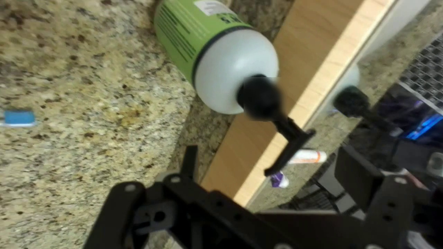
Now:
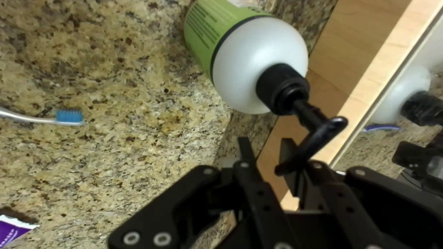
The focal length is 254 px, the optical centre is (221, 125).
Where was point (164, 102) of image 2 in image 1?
[123, 98]
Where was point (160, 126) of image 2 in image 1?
[119, 120]
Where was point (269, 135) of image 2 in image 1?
[227, 130]
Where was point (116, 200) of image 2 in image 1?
[76, 193]
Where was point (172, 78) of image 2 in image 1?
[130, 74]
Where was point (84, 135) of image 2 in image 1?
[38, 134]
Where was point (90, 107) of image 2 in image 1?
[43, 106]
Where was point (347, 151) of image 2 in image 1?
hidden
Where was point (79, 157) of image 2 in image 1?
[33, 156]
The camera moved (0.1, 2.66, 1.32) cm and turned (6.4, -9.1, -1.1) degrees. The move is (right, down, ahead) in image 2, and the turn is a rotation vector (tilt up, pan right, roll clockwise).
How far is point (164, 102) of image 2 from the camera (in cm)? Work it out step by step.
Same point in image 1: (123, 98)
Lens distortion: small
Corrected for the turn = (123, 98) rotated by (-6.4, 9.1, 1.1) degrees = (168, 126)
Parallax in y = 126 - 102 = 24 px
Pixels from centre = 126 - 125 = 1 px
Depth = (focal length * move down - pixels from centre * move ahead) / parallax = (254 * 2.66 - 1 * 1.32) / 24 = (675.64 - 1.32) / 24 = 674.32 / 24 = 28.1 cm
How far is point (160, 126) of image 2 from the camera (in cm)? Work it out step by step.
Same point in image 1: (119, 120)
Lens distortion: small
Corrected for the turn = (119, 120) rotated by (-6.4, 9.1, 1.1) degrees = (163, 147)
Parallax in y = 147 - 126 = 21 px
Pixels from centre = 147 - 125 = 22 px
Depth = (focal length * move down - pixels from centre * move ahead) / parallax = (254 * 2.66 - 22 * 1.32) / 21 = (675.64 - 29.04) / 21 = 646.6 / 21 = 30.8 cm
